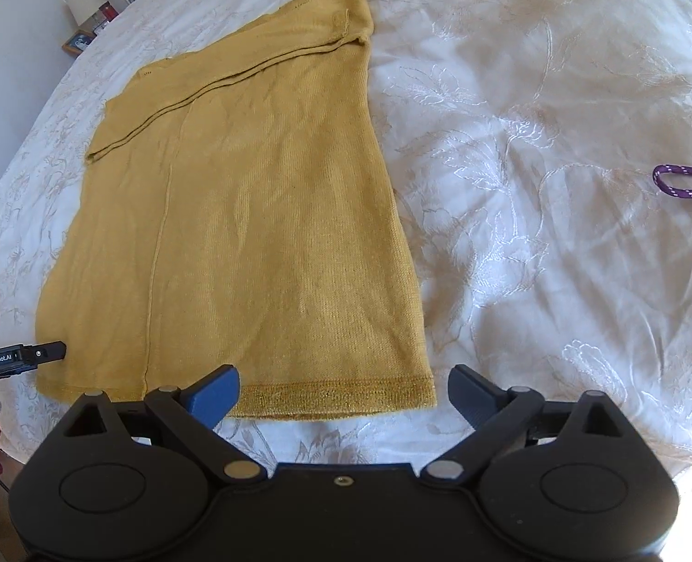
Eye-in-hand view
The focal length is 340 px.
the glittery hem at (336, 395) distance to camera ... 17.0 centimetres
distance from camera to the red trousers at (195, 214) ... Red trousers not found
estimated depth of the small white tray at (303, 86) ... Not in this picture
